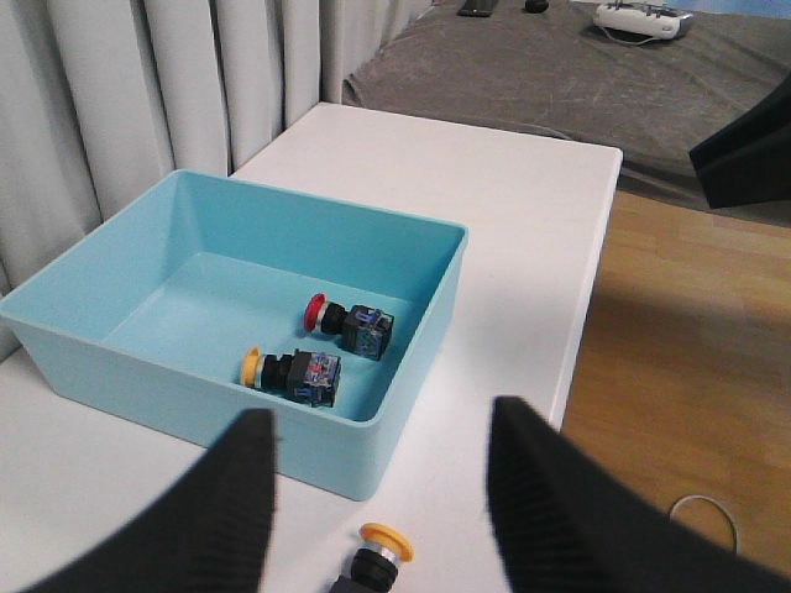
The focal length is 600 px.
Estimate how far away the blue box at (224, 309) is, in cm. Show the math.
Physical span ≈ 23.1 cm
Opposite edges: (180, 436), (268, 188)
Span in pixels = √((268 - 180)² + (436 - 188)²) = 263 px
Distance from the camera = focal length × physical span / span in pixels = 600 × 23.1 / 263 = 52.7 cm
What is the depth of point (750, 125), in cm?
31.7
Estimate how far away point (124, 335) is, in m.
0.539
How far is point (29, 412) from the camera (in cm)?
48.1
